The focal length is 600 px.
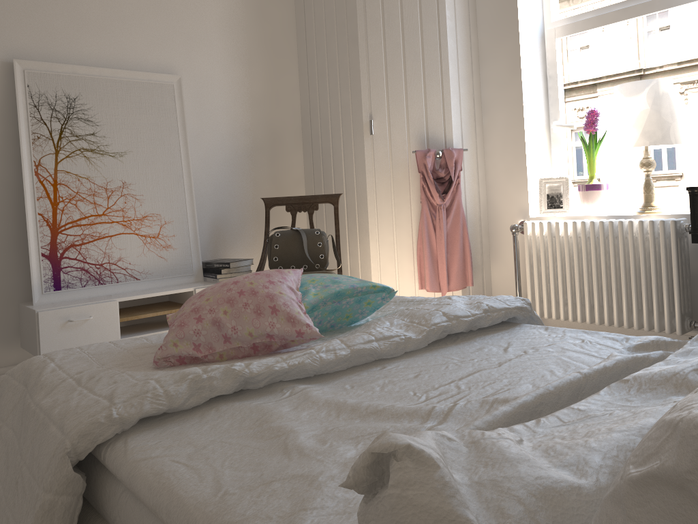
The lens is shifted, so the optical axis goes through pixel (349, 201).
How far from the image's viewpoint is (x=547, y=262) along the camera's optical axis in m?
3.23

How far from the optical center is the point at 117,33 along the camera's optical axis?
3218 millimetres

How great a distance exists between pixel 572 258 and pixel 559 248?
0.08m

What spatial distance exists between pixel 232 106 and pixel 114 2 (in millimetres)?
852

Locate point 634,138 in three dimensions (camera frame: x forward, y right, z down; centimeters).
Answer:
(289, 138, -30)

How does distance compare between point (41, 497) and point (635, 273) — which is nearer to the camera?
point (41, 497)

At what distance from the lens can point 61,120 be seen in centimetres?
297

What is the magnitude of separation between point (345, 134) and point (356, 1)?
777 millimetres

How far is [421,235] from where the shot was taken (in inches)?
135

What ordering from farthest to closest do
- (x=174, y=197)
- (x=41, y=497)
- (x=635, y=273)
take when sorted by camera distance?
(x=174, y=197) → (x=635, y=273) → (x=41, y=497)

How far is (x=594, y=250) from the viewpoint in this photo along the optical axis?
298 cm

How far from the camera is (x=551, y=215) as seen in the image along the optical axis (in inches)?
133

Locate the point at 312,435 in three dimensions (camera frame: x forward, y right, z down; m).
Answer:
(0.91, -0.06, 0.35)

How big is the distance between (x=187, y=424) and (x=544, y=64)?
319cm

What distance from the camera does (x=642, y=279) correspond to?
2.81 metres

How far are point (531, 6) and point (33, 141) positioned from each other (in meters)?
2.80

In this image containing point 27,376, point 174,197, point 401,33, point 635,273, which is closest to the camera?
point 27,376

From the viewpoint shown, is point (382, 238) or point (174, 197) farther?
point (382, 238)

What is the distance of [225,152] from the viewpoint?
3613 millimetres

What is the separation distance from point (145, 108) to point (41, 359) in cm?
208

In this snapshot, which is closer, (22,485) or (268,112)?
(22,485)

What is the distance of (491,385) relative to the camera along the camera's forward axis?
3.71 ft

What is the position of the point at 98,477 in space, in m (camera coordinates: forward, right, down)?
(0.99, -0.41, 0.45)
